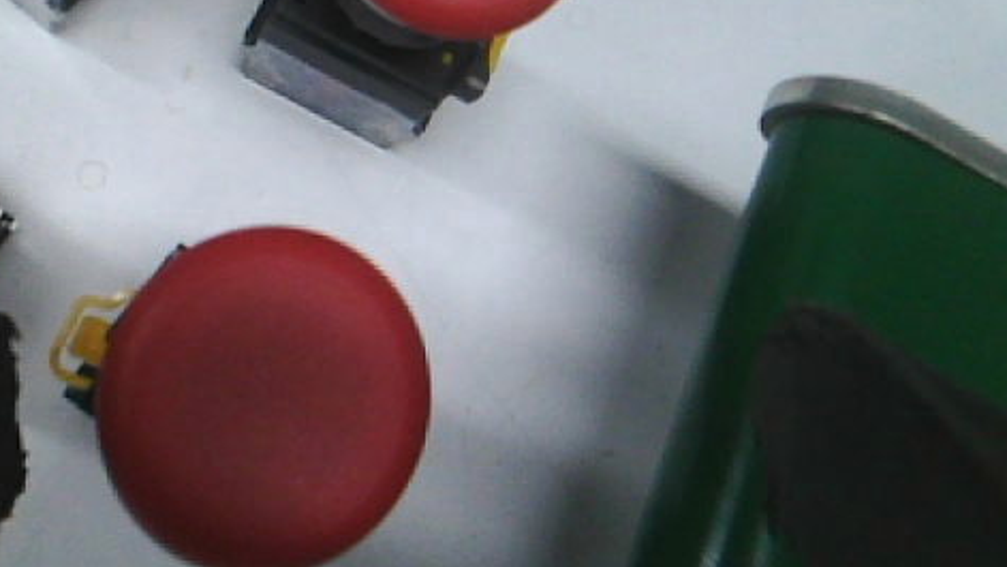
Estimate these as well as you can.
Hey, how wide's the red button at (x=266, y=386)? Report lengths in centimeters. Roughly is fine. Around 4 cm, I'd say.
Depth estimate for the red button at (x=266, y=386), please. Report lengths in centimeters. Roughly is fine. 12 cm or so.
